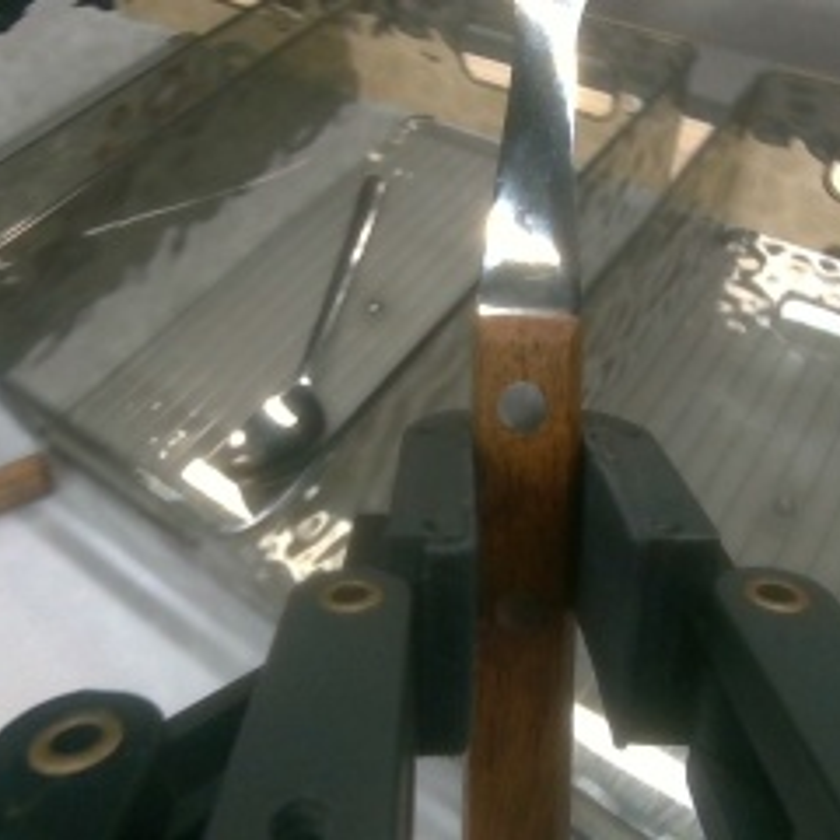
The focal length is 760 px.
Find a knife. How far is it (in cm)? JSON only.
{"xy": [530, 341], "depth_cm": 9.3}
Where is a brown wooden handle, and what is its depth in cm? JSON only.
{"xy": [8, 484], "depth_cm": 27.5}
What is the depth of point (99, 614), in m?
0.255
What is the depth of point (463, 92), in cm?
38.1
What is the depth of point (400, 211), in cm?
36.3
